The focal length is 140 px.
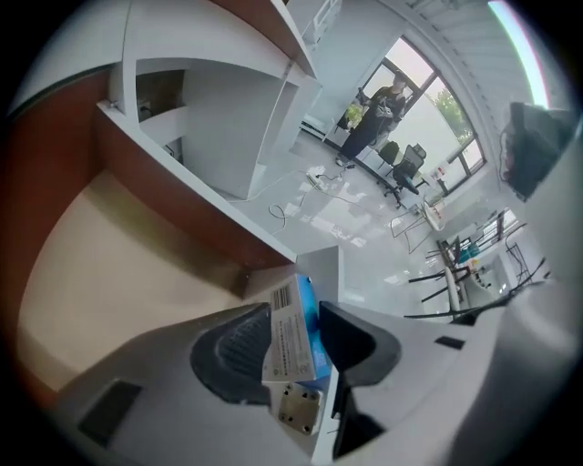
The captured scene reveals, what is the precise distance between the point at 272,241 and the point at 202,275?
11.1 centimetres

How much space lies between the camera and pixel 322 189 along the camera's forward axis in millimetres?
1201

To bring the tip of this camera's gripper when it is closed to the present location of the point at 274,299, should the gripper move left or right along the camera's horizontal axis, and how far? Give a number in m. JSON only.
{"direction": "left", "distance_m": 0.026}

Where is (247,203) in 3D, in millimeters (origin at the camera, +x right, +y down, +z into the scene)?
(-280, -180, 804)

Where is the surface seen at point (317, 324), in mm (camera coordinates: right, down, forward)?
(20, 74, 96)

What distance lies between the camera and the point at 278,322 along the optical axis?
107 millimetres

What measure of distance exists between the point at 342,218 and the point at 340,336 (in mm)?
1159

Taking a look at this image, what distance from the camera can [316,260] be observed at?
0.141m

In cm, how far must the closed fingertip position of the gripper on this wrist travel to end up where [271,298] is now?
3.7

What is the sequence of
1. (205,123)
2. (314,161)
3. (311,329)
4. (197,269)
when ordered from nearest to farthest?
(311,329) < (197,269) < (205,123) < (314,161)

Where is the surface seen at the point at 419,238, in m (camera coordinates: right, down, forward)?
(2.168, 0.093, 1.844)

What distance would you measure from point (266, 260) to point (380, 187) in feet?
8.552

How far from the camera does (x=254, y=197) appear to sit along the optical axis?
2.779 feet

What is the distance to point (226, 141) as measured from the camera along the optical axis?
0.529 meters

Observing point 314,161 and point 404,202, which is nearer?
point 314,161

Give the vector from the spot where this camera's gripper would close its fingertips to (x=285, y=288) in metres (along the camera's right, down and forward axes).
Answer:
(-0.015, -0.001, 0.012)

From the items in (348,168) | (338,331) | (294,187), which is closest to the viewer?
(338,331)

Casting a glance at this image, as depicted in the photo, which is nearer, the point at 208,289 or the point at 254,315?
the point at 254,315

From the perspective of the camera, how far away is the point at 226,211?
11.1 cm

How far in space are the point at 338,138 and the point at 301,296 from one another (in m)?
2.635

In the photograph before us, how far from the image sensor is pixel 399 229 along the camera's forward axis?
5.176ft

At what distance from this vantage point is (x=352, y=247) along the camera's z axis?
1.017 m

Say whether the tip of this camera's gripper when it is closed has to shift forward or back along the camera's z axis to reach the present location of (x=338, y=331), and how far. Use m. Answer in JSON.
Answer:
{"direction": "back", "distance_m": 0.042}

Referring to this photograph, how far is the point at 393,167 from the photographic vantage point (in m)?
2.030

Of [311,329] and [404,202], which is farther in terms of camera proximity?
[404,202]

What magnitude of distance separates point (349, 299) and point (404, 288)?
0.821 m

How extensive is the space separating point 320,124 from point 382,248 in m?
1.388
